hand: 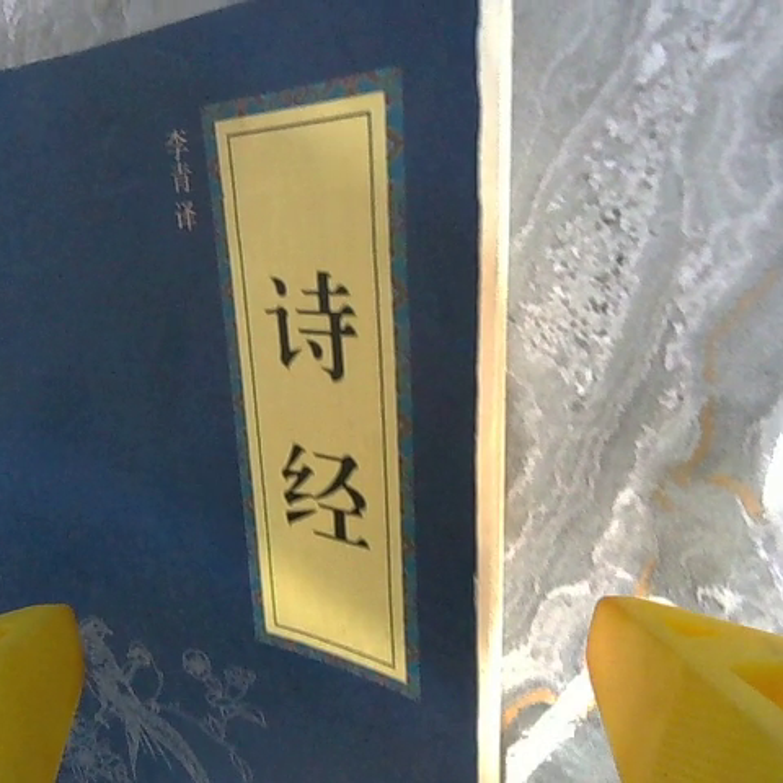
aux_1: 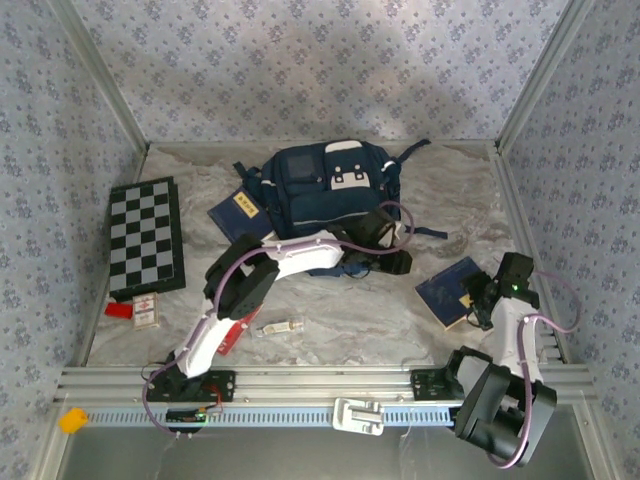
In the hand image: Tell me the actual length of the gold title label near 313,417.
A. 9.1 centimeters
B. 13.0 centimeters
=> A. 9.1 centimeters
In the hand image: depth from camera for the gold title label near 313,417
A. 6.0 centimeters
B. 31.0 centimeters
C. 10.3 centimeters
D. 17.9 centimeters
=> C. 10.3 centimeters
